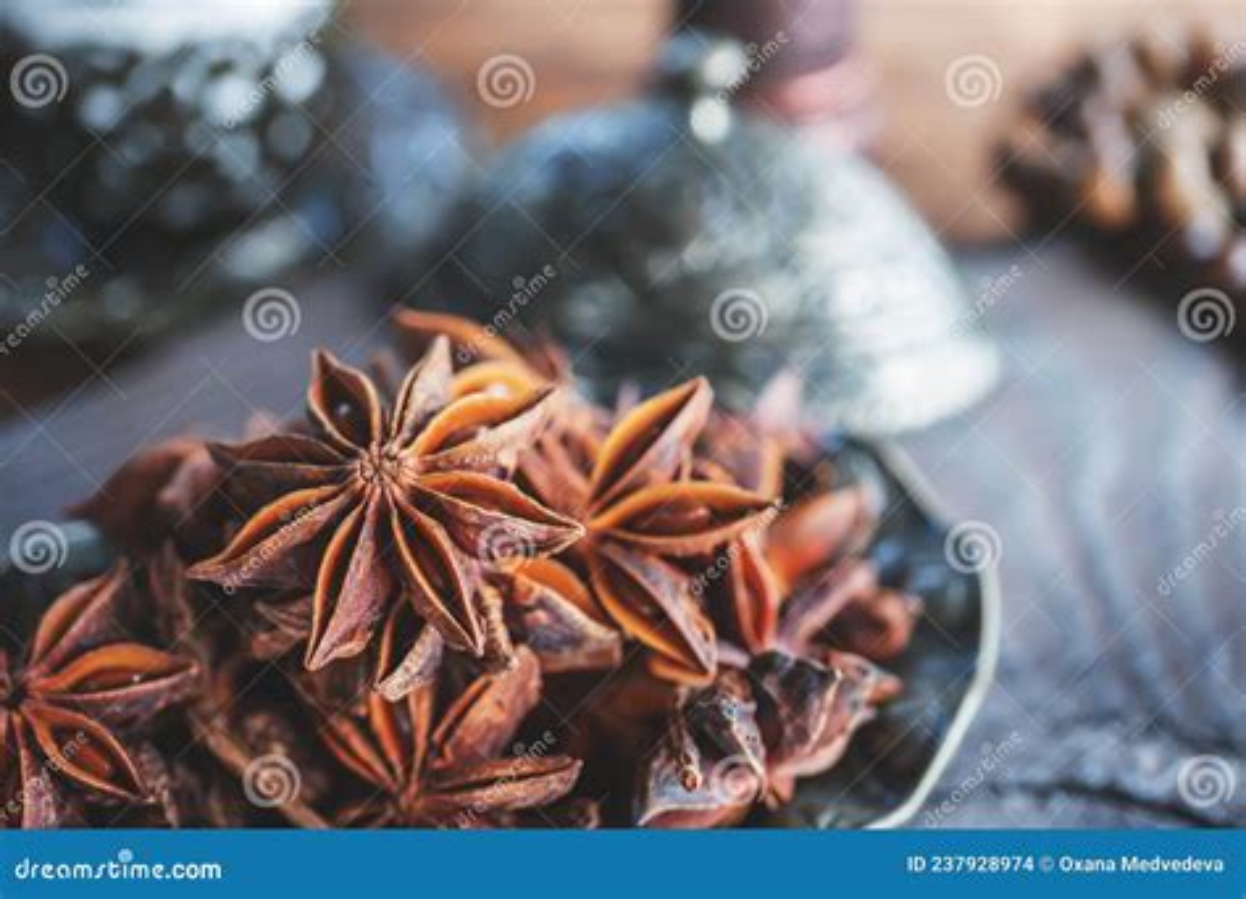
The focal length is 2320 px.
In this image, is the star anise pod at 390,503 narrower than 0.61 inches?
no

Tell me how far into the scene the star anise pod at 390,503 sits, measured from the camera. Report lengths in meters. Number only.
0.181

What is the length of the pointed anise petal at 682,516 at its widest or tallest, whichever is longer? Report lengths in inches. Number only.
0.6

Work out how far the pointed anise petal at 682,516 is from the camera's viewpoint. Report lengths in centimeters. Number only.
18.8

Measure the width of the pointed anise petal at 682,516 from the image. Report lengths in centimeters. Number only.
0.6

